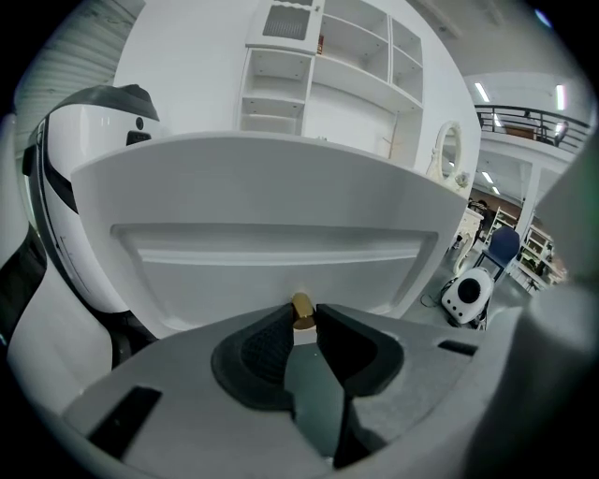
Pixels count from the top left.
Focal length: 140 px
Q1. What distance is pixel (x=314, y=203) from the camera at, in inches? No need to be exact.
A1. 3in

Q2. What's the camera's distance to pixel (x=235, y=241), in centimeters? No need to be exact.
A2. 9cm

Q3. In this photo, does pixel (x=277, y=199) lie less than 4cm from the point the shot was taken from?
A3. no

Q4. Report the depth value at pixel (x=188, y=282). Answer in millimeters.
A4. 92mm

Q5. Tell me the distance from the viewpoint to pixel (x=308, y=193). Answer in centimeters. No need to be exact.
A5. 8cm

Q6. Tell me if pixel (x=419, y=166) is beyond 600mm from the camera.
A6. yes

